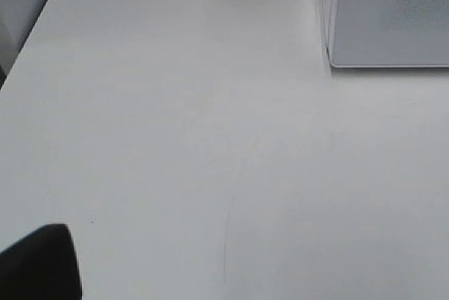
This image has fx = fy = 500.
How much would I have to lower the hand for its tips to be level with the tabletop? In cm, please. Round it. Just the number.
25
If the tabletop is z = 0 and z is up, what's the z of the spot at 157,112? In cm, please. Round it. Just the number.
0
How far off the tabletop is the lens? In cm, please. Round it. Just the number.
36
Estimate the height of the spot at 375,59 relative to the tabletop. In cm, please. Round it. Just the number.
3
